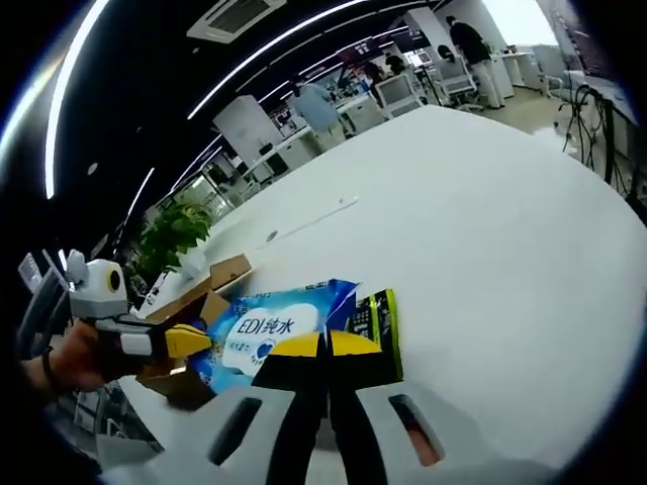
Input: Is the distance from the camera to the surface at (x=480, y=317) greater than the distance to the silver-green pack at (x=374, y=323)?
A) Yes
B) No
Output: B) No
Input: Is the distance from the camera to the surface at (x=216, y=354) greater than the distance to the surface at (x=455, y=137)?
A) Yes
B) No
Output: B) No
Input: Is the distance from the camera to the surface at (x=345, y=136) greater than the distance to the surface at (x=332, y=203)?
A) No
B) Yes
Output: B) Yes
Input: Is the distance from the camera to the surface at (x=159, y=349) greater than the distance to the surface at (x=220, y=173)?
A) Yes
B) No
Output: B) No
